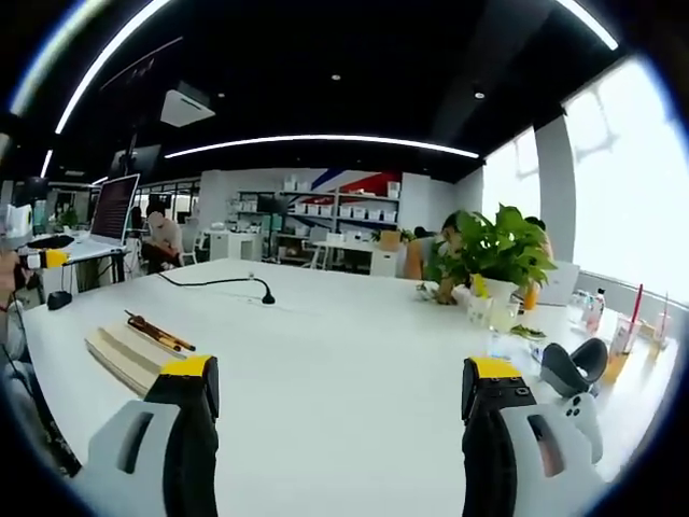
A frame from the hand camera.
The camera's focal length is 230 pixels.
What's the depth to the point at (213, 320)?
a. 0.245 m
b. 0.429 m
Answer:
b
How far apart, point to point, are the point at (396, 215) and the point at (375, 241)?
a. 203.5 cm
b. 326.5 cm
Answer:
a
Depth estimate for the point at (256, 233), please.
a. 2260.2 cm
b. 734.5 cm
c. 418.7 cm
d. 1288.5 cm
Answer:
c
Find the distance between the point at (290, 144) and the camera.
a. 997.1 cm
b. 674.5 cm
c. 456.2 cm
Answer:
c
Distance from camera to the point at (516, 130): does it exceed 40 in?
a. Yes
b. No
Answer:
a
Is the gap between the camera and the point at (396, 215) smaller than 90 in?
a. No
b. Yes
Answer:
a
